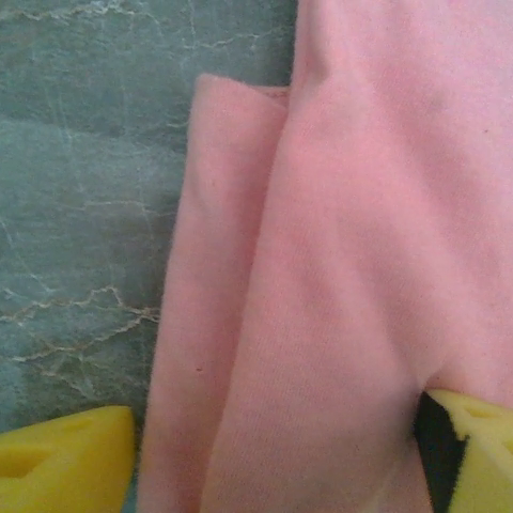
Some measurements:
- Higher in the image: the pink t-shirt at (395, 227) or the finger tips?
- The pink t-shirt at (395, 227)
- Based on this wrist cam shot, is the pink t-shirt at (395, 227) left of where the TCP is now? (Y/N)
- N
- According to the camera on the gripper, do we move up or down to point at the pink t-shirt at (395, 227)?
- Up
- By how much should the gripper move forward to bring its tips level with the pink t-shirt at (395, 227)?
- 0.7 inches
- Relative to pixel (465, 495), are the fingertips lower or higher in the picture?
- Higher
